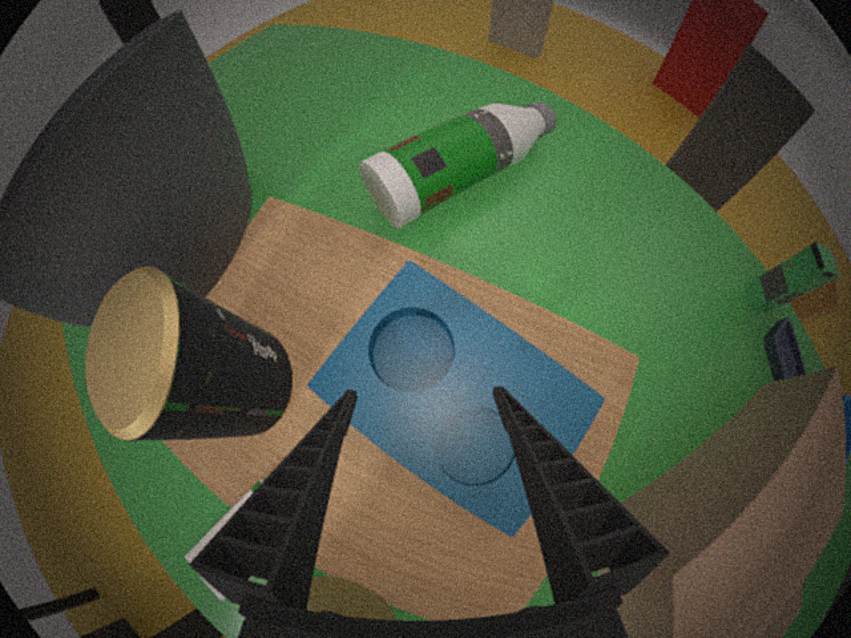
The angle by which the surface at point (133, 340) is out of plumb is 90°.
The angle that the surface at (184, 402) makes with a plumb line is 0°.
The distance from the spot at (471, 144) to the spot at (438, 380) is 151 mm.
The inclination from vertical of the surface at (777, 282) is 0°.
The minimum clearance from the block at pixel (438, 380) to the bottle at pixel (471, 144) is 26 mm.
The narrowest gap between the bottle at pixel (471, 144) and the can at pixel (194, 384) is 109 mm.
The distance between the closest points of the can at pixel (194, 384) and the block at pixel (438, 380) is 17 mm.
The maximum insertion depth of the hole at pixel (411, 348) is 16 mm.
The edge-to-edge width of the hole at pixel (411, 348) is 48 mm.
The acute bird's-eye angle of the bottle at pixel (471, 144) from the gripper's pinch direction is 34°.
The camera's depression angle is 73°.
